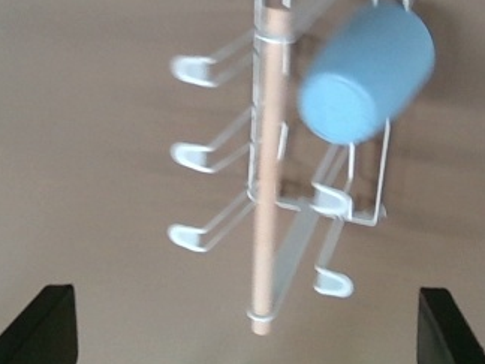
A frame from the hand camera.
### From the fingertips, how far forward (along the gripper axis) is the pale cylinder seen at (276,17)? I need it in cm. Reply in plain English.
Looking down the gripper's axis, the fingertips are behind the pale cylinder seen at (276,17) by 19.4 centimeters.

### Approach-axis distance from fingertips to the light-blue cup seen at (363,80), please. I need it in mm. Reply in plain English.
Projected onto the approach axis, the distance from the fingertips to the light-blue cup seen at (363,80) comes to 207 millimeters.

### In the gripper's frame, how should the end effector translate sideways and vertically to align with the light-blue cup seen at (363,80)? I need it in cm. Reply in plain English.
In the gripper's frame, pointing the fingers straight at the light-blue cup seen at (363,80) calls for a shift of 6.0 centimeters to the right and 5.8 centimeters up.

